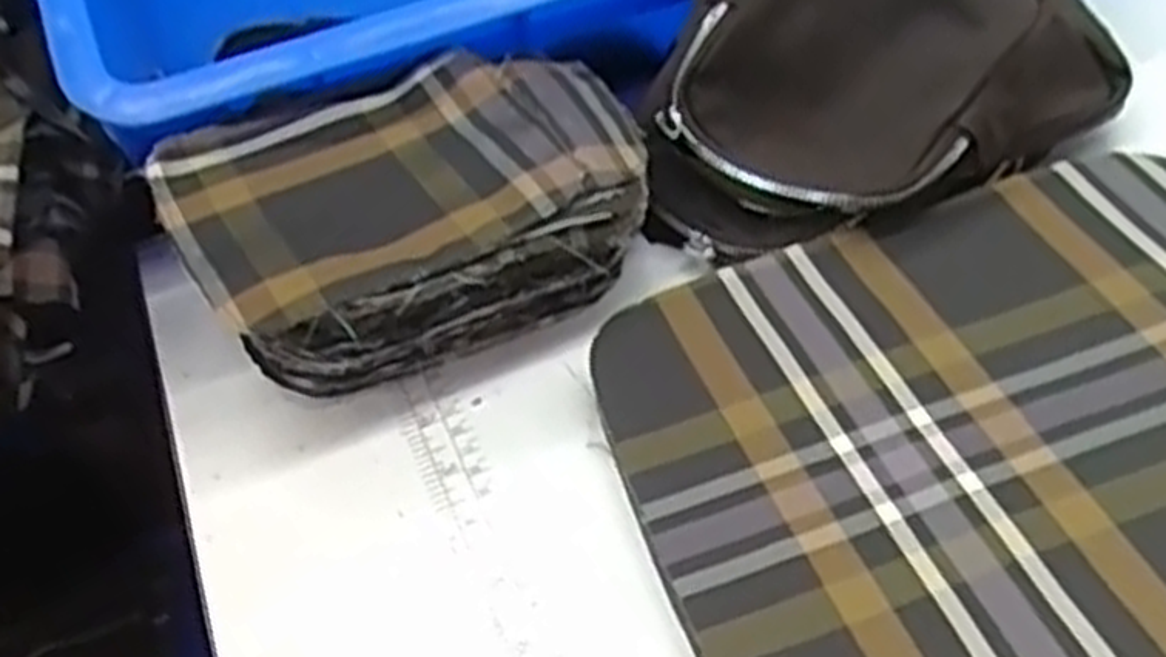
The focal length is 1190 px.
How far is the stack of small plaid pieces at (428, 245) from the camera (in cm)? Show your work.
Opposite edges: (195, 283), (646, 148)
True span ~ 18.5 cm
Apparent span = sqrt((646 - 195)**2 + (283 - 148)**2) = 471 px
Depth = focal length * true span / apparent span = 1190 * 18.5 / 471 = 46.7 cm
